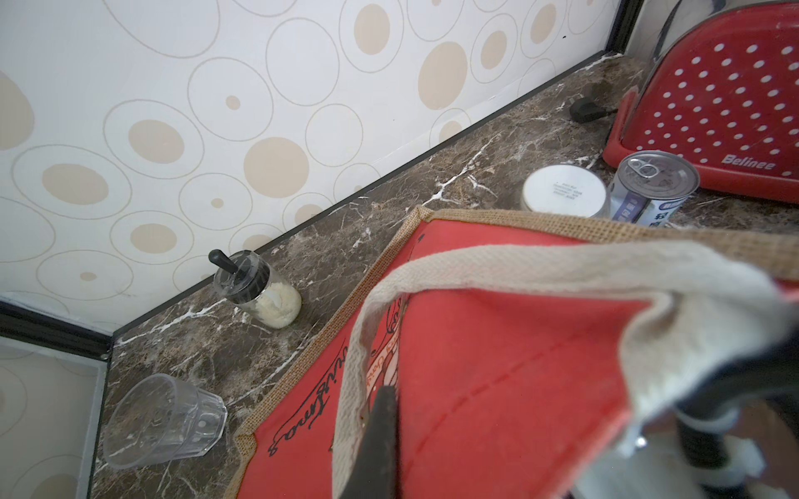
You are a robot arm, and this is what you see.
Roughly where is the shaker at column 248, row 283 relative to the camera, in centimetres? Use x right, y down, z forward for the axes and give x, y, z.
(-18.0, 3.9, 34.0)
